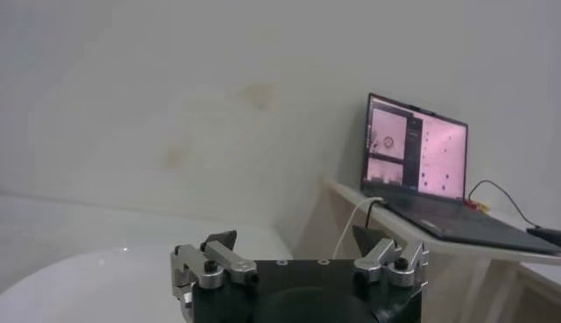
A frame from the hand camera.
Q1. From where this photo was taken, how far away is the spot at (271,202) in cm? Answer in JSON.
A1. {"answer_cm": 75.9}

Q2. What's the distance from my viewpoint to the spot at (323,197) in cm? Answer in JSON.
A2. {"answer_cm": 80.4}

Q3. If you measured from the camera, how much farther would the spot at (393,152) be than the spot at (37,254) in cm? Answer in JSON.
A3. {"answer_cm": 31.2}

